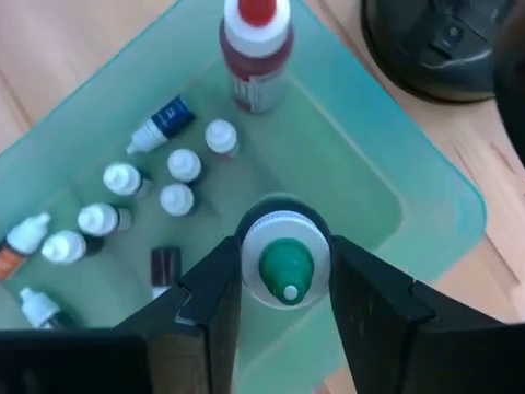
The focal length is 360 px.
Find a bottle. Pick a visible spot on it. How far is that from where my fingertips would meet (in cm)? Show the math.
Where the fingertips would meet: pixel (292, 256), depth ≈ 10.9 cm
Bottle: pixel (20, 244), depth ≈ 21.8 cm
Forward = object depth - fingertip depth = 21.8 - 10.9 = 10.9 cm
Right of the fingertips ≈ -15.7 cm
Down from the fingertips ≈ 1.2 cm
Distance = √(forward² + right² + down²) = √(10.9² + (-15.7)² + 1.2²) = 19.2 cm
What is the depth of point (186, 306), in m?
0.065
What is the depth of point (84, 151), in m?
0.237
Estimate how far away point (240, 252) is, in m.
0.096
